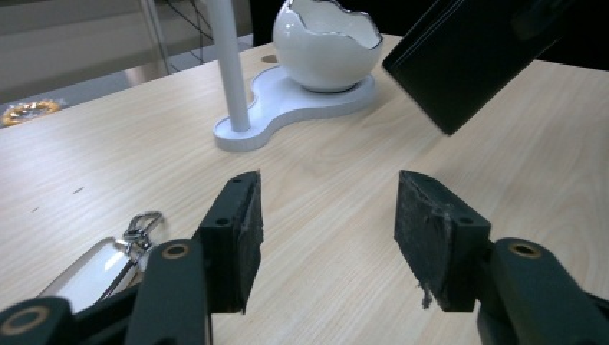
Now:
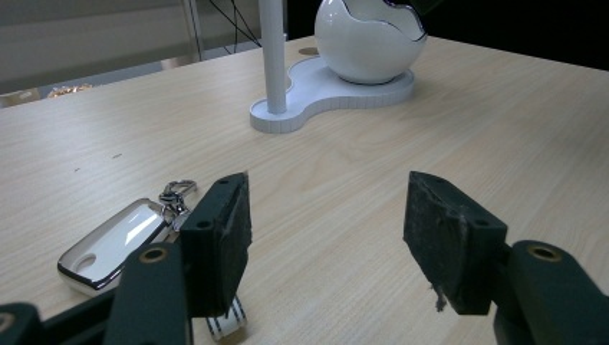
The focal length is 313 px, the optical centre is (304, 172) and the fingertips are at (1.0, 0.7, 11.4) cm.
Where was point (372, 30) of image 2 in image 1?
[329, 42]
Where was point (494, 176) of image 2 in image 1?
[453, 179]
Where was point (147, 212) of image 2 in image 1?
[112, 252]
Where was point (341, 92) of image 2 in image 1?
[303, 104]
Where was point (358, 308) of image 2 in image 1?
[327, 330]
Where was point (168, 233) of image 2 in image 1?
[135, 272]
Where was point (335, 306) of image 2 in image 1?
[305, 331]
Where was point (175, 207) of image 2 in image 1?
[141, 244]
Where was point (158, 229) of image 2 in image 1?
[125, 269]
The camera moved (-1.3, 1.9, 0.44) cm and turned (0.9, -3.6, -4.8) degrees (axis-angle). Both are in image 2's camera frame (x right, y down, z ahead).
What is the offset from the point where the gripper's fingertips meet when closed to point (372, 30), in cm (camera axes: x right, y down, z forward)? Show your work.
Match in image 1: (329, 42)
Lens distortion: small
Without the rotation = (329, 42) rotated by (-0.9, 3.6, 4.8) degrees = (359, 50)
Parallax in y = 50 - 30 = 20 px
Pixels from centre = 50 - 172 = -122 px
Depth = (focal length × move down - pixels from centre × move ahead) / parallax = (313 × 1.9 - (-122) × 0.44) / 20 = (594.7 - (-53.68)) / 20 = 648.38 / 20 = 32.4 cm
Right of the camera = (x - centre x) × depth / focal length = (372 - 304) × 32.4 / 313 = 7.0 cm
Down from the camera = (y - centre y) × depth / focal length = (30 - 172) × 32.4 / 313 = -14.7 cm
Offset = (right, down, depth) - fingertips = (7.0, -14.7, 32.4) - (1.0, 0.7, 11.4) = (6.0, -15.4, 21.0) cm
Between the fingers? no
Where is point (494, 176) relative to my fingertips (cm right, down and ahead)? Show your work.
Match in image 1: (453, 179)
Lens distortion: small
Without the rotation = (453, 179) rotated by (-0.9, 3.6, 4.8) degrees = (477, 198)
Parallax in y = 198 - 176 = 22 px
Pixels from centre = 198 - 172 = 26 px
Depth = (focal length × move down - pixels from centre × move ahead) / parallax = (313 × 1.9 - 26 × 0.44) / 22 = (594.7 - 11.44) / 22 = 583.26 / 22 = 26.5 cm
Right of the camera ≈ 16.3 cm
Down from the camera ≈ 0.3 cm
Offset = (right, down, depth) - fingertips = (16.3, 0.3, 26.5) - (1.0, 0.7, 11.4) = (15.3, -0.4, 15.1) cm
Between the fingers? no
